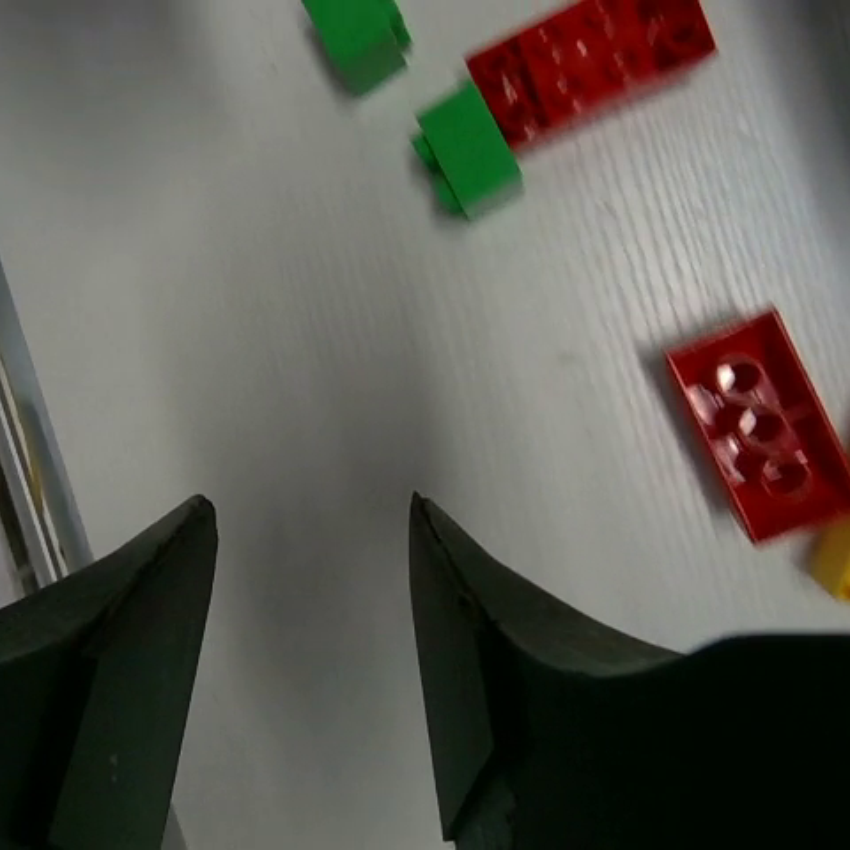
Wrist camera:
<question>Which direction, right or left from the camera's perspective, does the dark green lego near (464,149) travel if someone pushes it directly toward the long red lego near (758,415)?</question>
<answer>right</answer>
<question>Suppose a straight sweep across the picture passes the dark green lego near (464,149) and then the long red lego near (758,415). Does it end on the left or right side?</question>
<answer>right</answer>
